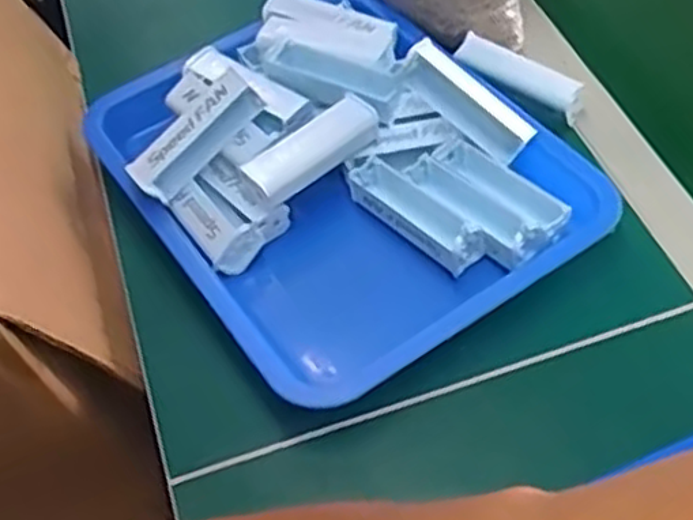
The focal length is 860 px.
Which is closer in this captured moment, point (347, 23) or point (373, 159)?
point (373, 159)

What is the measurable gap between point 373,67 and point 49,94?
10.01 inches

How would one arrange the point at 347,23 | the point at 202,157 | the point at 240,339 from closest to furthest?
the point at 240,339 → the point at 202,157 → the point at 347,23

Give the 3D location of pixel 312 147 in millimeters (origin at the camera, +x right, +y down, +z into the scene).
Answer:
(-24, -78, 602)

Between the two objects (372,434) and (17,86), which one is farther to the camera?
(17,86)

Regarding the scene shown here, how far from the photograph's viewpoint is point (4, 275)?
1.520 feet

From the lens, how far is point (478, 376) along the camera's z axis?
527 mm

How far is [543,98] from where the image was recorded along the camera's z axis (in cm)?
63.8

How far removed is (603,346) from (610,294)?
0.03 meters

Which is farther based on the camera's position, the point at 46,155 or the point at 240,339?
the point at 46,155

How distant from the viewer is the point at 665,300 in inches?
21.64

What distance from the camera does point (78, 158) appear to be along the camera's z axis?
666 millimetres

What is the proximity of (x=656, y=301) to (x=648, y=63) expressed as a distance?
41.74 inches

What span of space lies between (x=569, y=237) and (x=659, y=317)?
76 millimetres

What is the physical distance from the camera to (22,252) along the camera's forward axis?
0.50 metres

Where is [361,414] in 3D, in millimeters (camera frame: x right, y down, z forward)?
(9, 93, 512)

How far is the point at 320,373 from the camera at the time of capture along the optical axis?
50.8cm

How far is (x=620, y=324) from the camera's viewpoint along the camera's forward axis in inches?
21.34

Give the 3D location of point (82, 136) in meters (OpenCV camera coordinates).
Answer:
(-0.203, -0.095, 0.666)

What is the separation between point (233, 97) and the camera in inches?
22.89

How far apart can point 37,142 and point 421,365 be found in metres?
0.33

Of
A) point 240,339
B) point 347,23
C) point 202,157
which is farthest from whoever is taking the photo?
point 347,23

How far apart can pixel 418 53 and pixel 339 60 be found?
0.07 m
